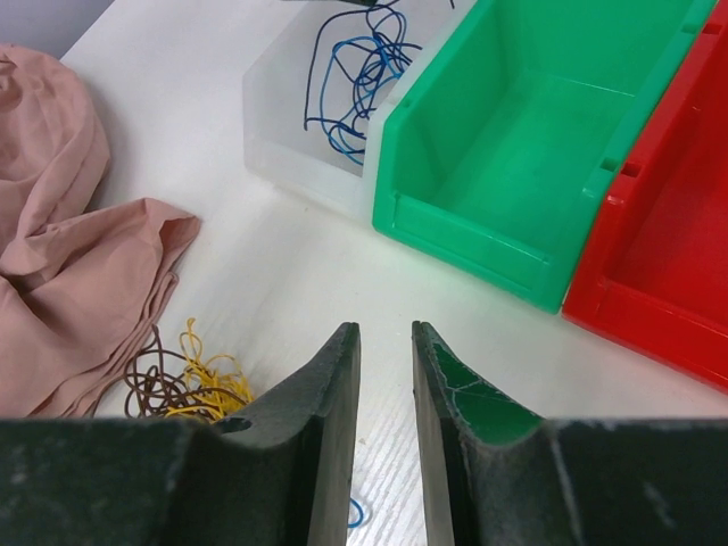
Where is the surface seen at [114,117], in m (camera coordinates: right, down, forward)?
(-0.247, -0.154, 0.499)

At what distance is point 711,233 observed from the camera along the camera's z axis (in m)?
0.257

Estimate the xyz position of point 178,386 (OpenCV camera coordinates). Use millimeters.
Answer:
(-110, 67, 296)

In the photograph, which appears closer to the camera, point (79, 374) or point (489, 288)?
point (489, 288)

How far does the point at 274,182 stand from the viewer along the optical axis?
35.6cm

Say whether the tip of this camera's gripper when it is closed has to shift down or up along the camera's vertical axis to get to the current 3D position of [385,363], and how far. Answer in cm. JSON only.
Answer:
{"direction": "down", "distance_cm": 3.6}

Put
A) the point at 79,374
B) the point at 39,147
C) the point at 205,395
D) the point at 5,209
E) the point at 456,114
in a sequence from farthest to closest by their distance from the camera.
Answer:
the point at 39,147 → the point at 5,209 → the point at 79,374 → the point at 456,114 → the point at 205,395

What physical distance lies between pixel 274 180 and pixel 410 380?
17.0 cm

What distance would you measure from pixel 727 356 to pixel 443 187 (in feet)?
0.610

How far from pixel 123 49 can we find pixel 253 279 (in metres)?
0.374

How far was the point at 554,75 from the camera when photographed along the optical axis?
0.335 meters

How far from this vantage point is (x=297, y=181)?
0.333 m

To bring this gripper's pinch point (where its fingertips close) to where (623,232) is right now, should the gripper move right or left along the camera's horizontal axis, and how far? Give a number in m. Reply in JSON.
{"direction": "right", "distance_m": 0.114}

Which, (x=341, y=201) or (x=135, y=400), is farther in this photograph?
(x=135, y=400)

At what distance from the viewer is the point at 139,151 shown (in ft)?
1.513

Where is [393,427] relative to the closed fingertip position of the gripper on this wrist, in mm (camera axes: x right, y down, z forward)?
(10, 68, 123)

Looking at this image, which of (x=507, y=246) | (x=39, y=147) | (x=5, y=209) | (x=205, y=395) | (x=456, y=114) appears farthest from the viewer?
(x=39, y=147)

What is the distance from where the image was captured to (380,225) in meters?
0.295

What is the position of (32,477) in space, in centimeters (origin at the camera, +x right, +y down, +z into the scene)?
(-2.2, 1.3, 3.3)

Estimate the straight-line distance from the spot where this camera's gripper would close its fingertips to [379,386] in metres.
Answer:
0.144

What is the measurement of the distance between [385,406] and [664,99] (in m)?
0.209

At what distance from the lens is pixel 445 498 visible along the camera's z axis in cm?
6.7

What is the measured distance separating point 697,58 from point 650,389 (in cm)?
16.0

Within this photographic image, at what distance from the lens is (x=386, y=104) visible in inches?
10.80

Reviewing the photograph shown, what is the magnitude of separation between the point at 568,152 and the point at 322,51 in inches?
7.35

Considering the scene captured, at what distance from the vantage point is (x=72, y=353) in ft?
1.132

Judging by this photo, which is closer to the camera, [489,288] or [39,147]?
[489,288]
